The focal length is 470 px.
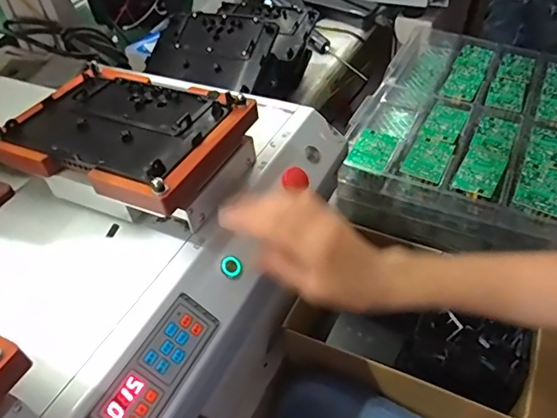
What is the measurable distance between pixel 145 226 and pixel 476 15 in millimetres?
1033

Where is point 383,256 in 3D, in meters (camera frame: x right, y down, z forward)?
(0.097, 0.044, 0.432)

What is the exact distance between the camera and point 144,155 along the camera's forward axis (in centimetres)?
44.0

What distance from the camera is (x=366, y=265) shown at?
0.417 meters

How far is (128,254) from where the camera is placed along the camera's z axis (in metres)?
0.440

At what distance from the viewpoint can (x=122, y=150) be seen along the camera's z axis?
45.0cm

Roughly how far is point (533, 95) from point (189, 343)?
30.06 inches

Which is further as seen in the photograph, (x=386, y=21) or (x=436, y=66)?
(x=386, y=21)

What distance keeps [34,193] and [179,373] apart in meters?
0.262

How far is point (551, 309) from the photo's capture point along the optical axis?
42.1 cm

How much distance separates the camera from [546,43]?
93.5cm

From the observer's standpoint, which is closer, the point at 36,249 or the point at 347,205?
the point at 36,249

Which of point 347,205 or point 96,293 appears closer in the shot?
point 96,293

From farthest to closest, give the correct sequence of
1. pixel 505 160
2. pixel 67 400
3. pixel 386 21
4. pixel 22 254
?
1. pixel 386 21
2. pixel 505 160
3. pixel 22 254
4. pixel 67 400

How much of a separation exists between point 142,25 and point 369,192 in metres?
0.765

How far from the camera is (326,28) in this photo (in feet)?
3.422

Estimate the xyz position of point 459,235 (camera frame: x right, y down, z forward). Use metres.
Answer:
(0.265, 0.039, 0.680)

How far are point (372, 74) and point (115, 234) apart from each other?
33.74 inches

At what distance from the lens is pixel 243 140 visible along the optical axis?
49.3cm

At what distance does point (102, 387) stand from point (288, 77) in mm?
601

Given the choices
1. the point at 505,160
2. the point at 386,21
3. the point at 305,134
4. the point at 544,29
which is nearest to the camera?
the point at 305,134

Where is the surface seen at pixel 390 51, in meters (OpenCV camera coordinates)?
(0.260, -0.364, 1.082)

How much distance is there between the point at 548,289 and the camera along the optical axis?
1.380 ft
